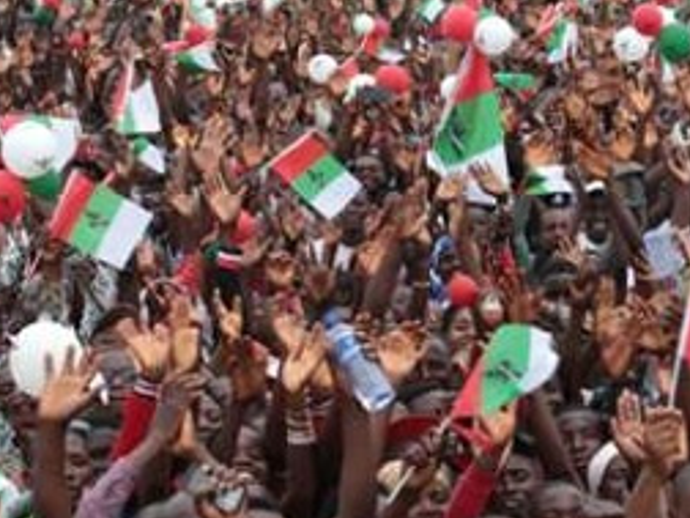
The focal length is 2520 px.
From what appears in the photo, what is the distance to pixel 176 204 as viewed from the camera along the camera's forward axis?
32.4ft

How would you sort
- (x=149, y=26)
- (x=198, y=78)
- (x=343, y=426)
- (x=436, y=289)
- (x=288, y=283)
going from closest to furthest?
(x=343, y=426), (x=288, y=283), (x=436, y=289), (x=198, y=78), (x=149, y=26)

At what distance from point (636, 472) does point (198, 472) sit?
1093 millimetres

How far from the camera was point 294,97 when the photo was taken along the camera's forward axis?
553 inches

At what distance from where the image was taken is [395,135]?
1228 cm

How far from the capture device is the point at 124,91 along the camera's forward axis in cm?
1256

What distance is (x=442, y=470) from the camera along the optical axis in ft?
19.8

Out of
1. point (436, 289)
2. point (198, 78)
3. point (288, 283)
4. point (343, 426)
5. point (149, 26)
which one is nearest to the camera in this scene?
point (343, 426)

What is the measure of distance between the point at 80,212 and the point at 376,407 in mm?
3552

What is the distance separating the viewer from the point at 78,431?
660cm

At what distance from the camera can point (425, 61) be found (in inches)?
607

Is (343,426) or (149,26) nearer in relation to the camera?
(343,426)

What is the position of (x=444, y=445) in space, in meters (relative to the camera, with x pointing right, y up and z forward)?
(0.23, -0.42, 5.76)

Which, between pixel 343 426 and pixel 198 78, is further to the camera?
pixel 198 78

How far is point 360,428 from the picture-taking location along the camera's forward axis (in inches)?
217

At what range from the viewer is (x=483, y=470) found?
18.9 ft

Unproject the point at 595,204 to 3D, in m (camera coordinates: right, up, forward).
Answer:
(1.07, 0.23, 10.74)

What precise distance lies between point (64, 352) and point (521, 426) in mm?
1235

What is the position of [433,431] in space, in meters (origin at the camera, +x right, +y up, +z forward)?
(0.20, -0.39, 5.77)

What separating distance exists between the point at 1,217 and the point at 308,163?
1.19 meters

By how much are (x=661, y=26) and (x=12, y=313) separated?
640 cm

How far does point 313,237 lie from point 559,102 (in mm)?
3347
